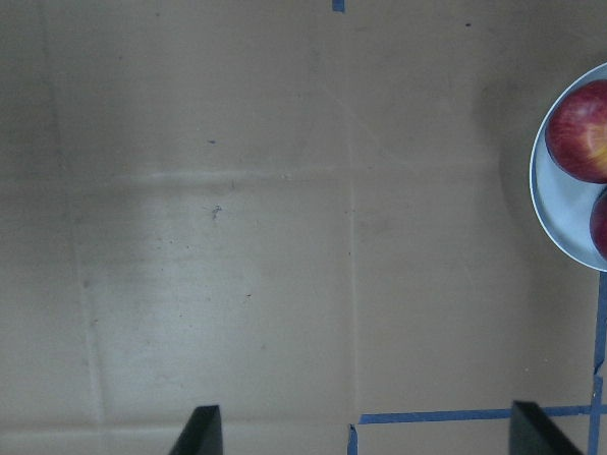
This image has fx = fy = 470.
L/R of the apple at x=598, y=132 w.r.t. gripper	Right
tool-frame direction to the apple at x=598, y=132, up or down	Up
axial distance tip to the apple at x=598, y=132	19.5 centimetres
